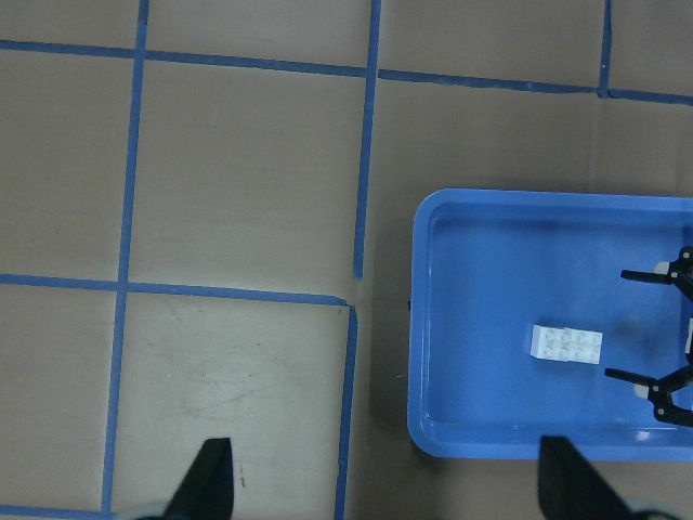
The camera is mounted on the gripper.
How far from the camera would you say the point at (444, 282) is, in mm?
Approximately 528 mm.
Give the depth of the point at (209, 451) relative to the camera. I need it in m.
0.135 m.
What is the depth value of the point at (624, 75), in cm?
Depth: 53.6 cm.
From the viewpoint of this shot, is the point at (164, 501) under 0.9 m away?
yep
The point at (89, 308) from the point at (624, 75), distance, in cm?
approx 61.6 cm
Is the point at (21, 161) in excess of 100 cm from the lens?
nope
